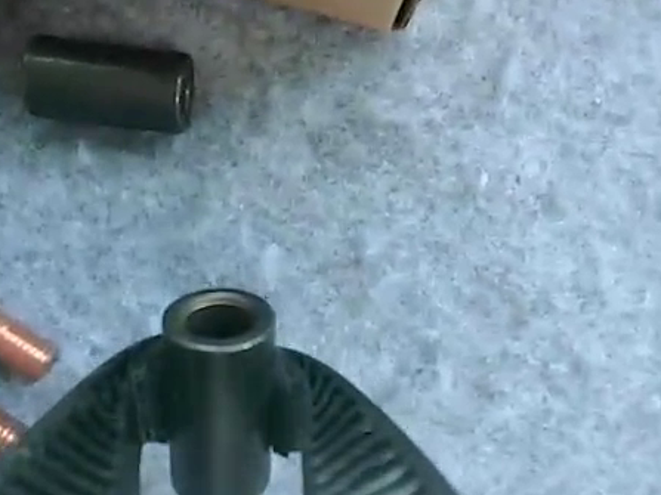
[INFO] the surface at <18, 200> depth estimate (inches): 6
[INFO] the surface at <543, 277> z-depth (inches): 6
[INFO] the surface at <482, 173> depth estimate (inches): 6
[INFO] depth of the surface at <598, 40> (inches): 6
